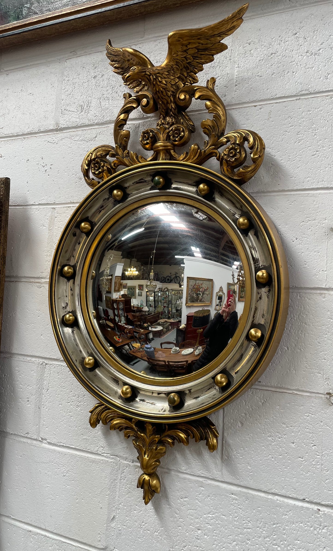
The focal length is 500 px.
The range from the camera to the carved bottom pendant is 1039 mm.
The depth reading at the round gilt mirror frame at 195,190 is 1049 mm.
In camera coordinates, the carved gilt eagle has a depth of 1059 mm.
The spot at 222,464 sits 1023 mm from the camera.
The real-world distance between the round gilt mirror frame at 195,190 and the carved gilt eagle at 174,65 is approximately 273 mm.
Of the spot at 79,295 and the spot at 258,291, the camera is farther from the spot at 79,295.
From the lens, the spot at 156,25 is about 1175 mm away.
